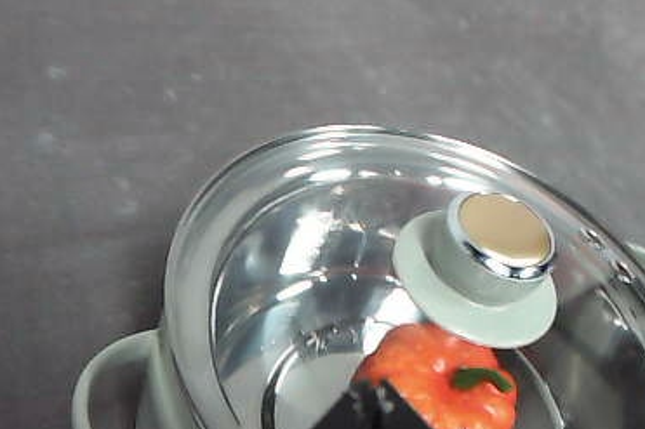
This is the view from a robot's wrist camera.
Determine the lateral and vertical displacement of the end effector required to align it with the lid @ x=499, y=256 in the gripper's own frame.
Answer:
To line the gripper up with the lid @ x=499, y=256 in its own frame, it should move 1.8 in to the right and 1.2 in down.
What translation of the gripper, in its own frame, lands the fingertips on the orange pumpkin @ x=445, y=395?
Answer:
Go 1.3 in to the right, 4.5 in down and 7.6 in forward.
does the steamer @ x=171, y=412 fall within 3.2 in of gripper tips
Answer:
Nope.
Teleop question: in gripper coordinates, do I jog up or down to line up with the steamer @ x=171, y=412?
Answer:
In the gripper's frame, pointing straight at the steamer @ x=171, y=412 requires the gripper to move down.
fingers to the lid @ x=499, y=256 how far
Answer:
6.4 in away.
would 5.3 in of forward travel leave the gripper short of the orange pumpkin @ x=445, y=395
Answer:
Yep.
